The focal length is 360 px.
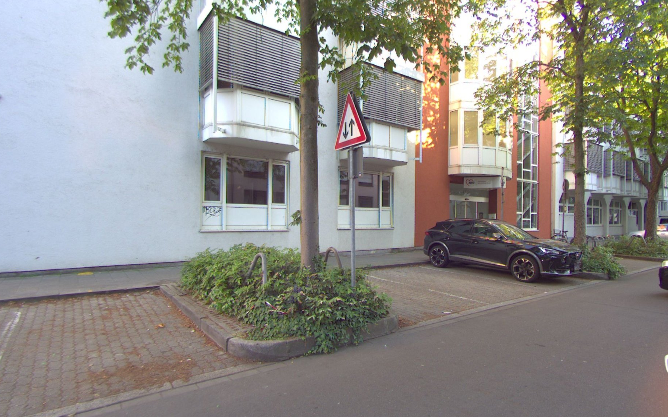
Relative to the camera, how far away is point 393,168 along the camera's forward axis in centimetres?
1421

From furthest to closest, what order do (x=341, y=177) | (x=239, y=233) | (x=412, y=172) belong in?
1. (x=341, y=177)
2. (x=412, y=172)
3. (x=239, y=233)

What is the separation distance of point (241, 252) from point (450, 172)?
12979 millimetres

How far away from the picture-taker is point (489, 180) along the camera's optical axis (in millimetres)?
16975

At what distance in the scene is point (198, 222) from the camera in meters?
9.80

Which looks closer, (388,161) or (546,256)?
(546,256)

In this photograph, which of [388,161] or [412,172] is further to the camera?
[412,172]

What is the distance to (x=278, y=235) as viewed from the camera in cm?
1119

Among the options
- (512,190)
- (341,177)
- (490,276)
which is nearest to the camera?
(490,276)

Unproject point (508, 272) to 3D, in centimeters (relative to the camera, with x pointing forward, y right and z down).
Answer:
(999, 488, 173)

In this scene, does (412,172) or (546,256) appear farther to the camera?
(412,172)

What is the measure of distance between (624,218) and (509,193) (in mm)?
20756

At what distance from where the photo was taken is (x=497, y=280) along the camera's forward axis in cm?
869

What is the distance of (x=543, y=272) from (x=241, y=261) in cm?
746

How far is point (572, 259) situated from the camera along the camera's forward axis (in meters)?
8.93

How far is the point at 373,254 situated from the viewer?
41.3 ft

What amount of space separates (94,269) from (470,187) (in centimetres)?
1821

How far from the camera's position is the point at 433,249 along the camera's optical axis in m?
11.5

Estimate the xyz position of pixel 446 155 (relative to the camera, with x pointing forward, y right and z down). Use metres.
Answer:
(16.70, 5.26, -2.37)

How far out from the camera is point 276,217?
11.3m

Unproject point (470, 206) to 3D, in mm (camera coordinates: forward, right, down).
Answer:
(20488, 7806, -97)

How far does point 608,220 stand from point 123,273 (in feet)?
117

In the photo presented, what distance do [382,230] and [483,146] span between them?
6620 millimetres
